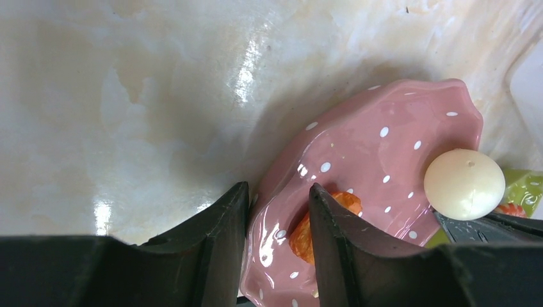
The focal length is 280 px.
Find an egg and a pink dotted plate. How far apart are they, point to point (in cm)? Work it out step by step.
Egg: pixel (464, 179), depth ≈ 18.5 cm
Pink dotted plate: pixel (362, 151), depth ≈ 16.8 cm
Difference in the image plane ≈ 7.7 cm
Depth difference = 18.5 - 16.8 = 1.7 cm
Straight-line distance = √(difference in the image plane² + depth difference²) = √(7.7² + 1.7²) = 7.9 cm
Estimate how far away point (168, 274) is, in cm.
4.8
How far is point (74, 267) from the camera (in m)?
0.03
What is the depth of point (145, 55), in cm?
10.0
